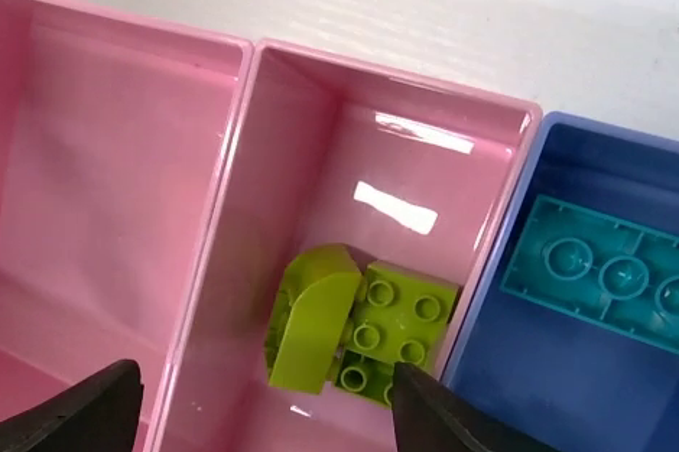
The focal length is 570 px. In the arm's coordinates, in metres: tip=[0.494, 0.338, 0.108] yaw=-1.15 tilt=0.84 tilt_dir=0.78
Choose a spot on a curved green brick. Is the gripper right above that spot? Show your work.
Curved green brick: at (322, 277)
Going straight down, the gripper lands at: (320, 345)
Offset right in the image ≈ 0.001 m
Offset up in the image ≈ 0.022 m
Image right, in the arm's axes = (cos(yaw), sin(yaw)) = (cos(-1.15), sin(-1.15)) = (0.408, -0.913)
Image up, in the arm's axes = (-sin(yaw), cos(yaw)) = (0.913, 0.408)
Move = offset right * image right + offset up * image up = 0.001 * (0.408, -0.913) + 0.022 * (0.913, 0.408) = (0.020, 0.008) m
New position = tip + move = (0.494, 0.338) + (0.020, 0.008) = (0.514, 0.346) m
Length of the move = sqrt(0.020^2 + 0.008^2) = 0.022 m
Lined up (within 0.02 m)? 0.022 >= 0.02, so no
